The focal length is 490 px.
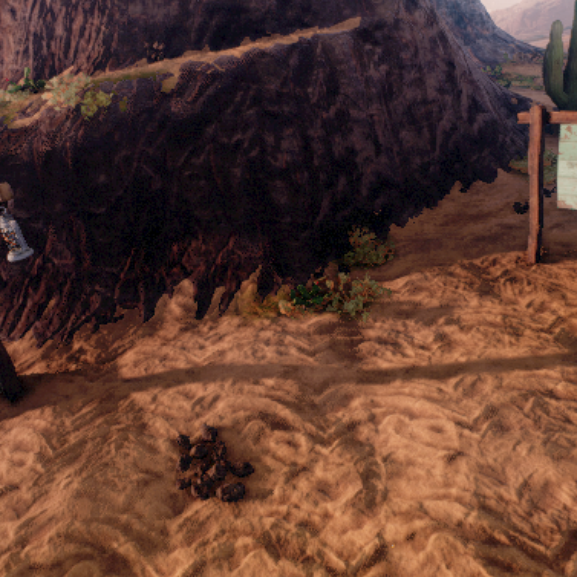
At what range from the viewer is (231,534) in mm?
4100

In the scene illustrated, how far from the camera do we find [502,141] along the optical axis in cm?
1256

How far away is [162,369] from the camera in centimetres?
609

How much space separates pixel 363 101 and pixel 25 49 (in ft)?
27.1

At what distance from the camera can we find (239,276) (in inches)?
299

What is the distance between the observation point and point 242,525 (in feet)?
13.6

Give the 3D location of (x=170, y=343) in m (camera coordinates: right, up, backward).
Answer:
(-1.67, -0.77, -6.73)

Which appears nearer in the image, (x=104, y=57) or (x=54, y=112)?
(x=54, y=112)

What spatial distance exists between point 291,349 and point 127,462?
7.70 ft

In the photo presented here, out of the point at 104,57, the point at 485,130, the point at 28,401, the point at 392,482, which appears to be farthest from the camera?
the point at 485,130

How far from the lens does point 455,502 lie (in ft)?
13.6

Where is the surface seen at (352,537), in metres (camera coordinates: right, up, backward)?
(0.48, -1.93, -3.94)

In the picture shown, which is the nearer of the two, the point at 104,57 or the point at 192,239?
the point at 192,239

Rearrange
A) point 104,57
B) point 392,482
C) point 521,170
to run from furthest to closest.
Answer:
1. point 521,170
2. point 104,57
3. point 392,482

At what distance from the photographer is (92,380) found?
616 centimetres

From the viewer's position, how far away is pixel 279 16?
11565mm

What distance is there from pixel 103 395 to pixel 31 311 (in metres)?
2.55

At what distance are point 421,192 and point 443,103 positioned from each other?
2697 millimetres

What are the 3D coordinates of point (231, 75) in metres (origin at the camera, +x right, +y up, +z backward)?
(-1.11, 4.07, -9.17)

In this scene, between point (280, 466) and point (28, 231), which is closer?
point (280, 466)

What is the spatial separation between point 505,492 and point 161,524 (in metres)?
2.87

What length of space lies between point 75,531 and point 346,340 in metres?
3.75

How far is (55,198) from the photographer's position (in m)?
7.92
